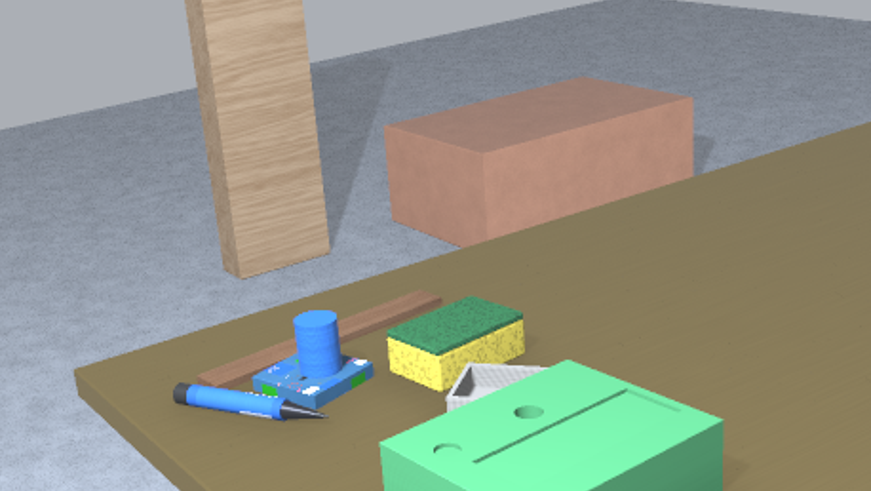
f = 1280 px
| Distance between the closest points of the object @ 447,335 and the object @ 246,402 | 10 cm |
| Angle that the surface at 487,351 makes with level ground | 90 degrees |
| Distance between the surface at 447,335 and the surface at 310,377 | 12 cm |
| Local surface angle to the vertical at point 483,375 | 3 degrees |
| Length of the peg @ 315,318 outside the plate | 5 cm |
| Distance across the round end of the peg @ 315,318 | 4 cm |
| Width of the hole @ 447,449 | 2 cm |
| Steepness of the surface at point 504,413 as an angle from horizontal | 2 degrees |
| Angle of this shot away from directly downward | 71 degrees |
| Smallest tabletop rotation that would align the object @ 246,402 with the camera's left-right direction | 25 degrees |
